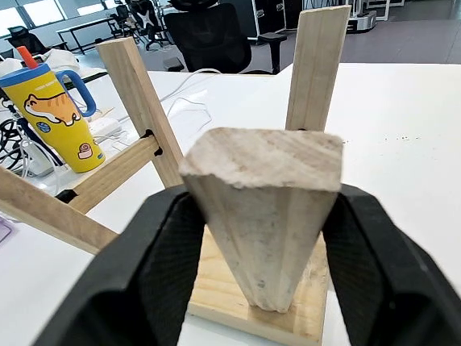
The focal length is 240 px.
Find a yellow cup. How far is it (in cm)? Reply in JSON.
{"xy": [54, 116], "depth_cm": 45.3}
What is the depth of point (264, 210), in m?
0.07
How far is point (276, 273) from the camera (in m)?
0.11
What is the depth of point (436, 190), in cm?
32.2
